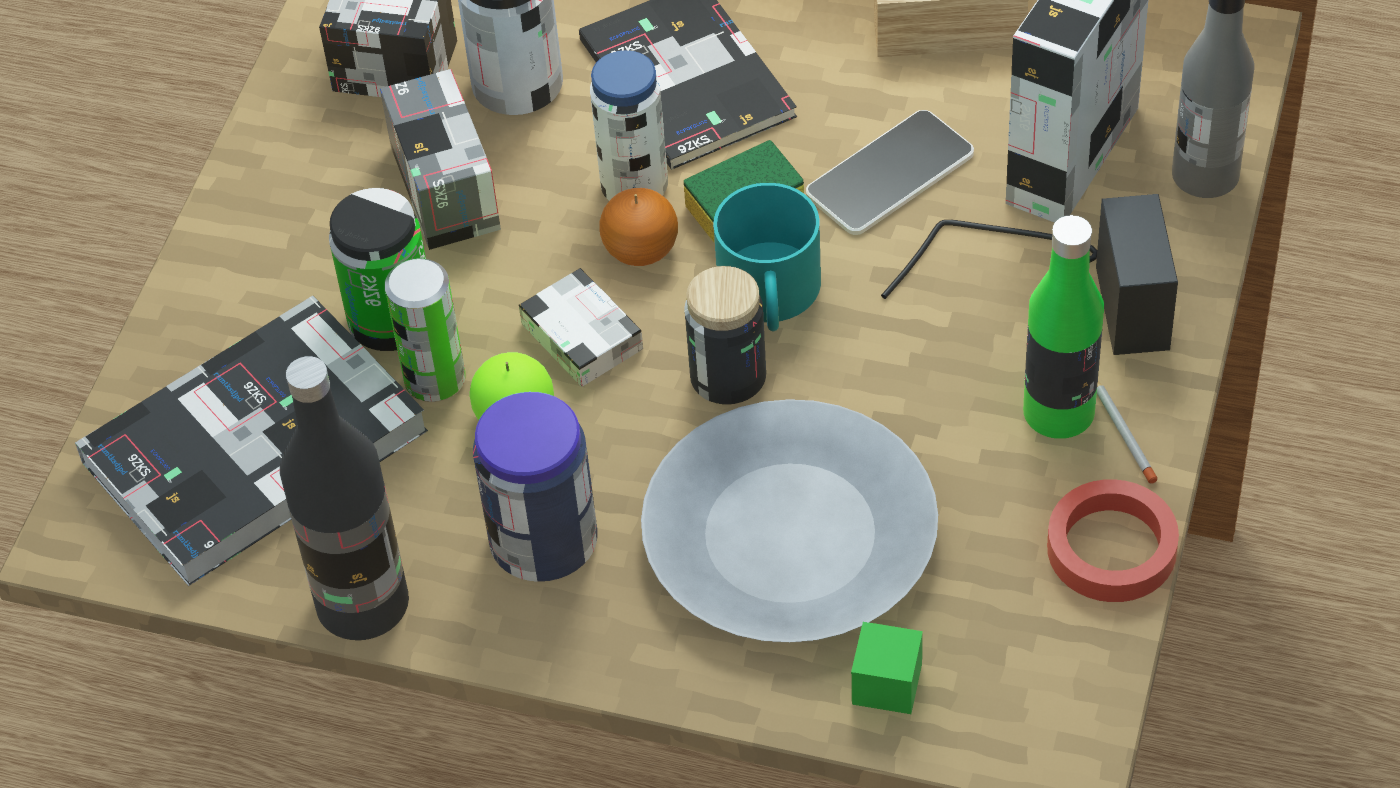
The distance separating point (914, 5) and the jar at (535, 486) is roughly 0.66 metres.
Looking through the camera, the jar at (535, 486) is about 2.38 metres away.
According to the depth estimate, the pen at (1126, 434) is 2.53 metres from the camera.
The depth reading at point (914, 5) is 2.77 metres.
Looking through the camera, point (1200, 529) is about 3.55 metres away.
